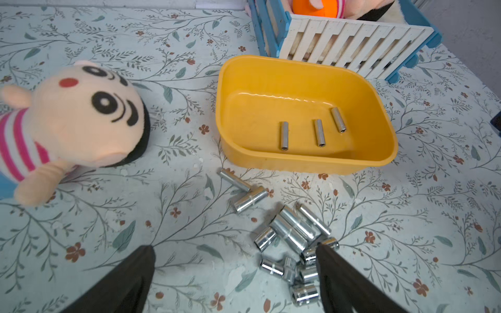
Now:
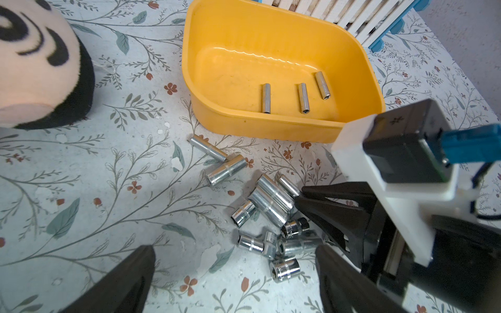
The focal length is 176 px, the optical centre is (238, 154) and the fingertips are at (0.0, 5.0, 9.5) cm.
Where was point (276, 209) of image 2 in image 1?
[294, 237]
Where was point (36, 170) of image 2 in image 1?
[107, 197]
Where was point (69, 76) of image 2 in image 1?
[138, 131]
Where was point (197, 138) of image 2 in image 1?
[225, 171]
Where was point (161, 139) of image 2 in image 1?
[196, 172]
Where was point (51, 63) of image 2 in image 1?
[129, 124]
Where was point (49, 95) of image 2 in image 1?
[126, 146]
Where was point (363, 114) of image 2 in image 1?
[377, 148]
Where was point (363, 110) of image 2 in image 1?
[377, 144]
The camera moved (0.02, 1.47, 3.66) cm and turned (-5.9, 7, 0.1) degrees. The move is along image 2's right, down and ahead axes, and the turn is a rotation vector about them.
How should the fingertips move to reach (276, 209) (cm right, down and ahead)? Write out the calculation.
Match in image 1: (294, 237)
Lens distortion: small
With the camera's turn undone = (294, 237) rotated by (5.9, -7, -0.1) degrees = (269, 214)
Shift in x = 269 - 276 = -7 px, too small to triangulate
Estimated depth ≈ 18.7 cm
Right of the camera ≈ 4.0 cm
Down from the camera ≈ 5.5 cm
Offset = (right, down, depth) - fingertips = (4.0, 5.5, 18.7) - (0.0, 5.0, 9.5) = (4.0, 0.5, 9.2) cm
Would closing now pinch that exact spot? no
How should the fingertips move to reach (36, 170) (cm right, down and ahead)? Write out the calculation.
Match in image 1: (107, 197)
Lens distortion: small
With the camera's turn undone = (107, 197) rotated by (5.9, -7, -0.1) degrees = (73, 182)
Shift in x = 73 - 36 = 37 px
Pixels from centre = 73 - 238 = -165 px
Depth = (focal length * move right - pixels from centre * move ahead) / shift = (176 * 0.02 - (-165) * 3.66) / 37 = (3.52 - (-603.9)) / 37 = 607.42 / 37 = 16.4 cm
Right of the camera = (x - centre x) * depth / focal length = (36 - 238) * 16.4 / 176 = -18.8 cm
Down from the camera = (y - centre y) * depth / focal length = (170 - 154) * 16.4 / 176 = 1.5 cm
Offset = (right, down, depth) - fingertips = (-18.8, 1.5, 16.4) - (0.0, 5.0, 9.5) = (-18.8, -3.5, 6.9) cm
Would closing now pinch that exact spot? no
